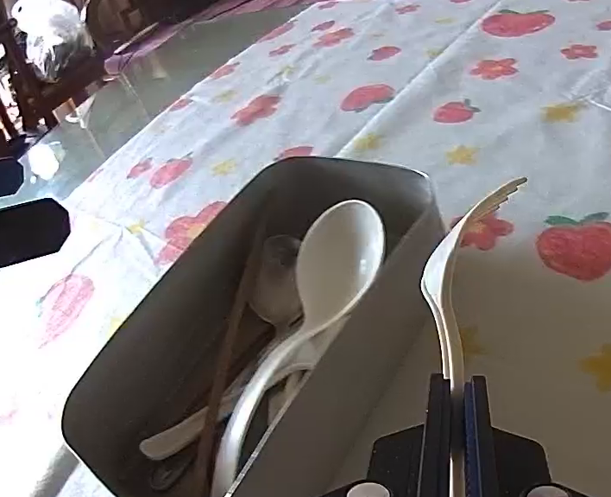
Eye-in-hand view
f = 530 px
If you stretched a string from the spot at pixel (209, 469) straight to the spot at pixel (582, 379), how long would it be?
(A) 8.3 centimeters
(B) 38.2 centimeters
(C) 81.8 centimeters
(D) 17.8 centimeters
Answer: D
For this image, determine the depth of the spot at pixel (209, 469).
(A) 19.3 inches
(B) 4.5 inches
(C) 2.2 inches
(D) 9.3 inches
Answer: D
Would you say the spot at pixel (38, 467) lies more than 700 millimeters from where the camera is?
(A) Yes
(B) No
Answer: B
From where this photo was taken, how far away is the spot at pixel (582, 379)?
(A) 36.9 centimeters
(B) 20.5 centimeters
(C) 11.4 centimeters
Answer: B
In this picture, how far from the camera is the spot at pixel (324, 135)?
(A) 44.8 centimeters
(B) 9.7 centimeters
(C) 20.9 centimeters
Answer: A
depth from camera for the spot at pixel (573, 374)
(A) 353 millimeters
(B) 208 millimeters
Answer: B
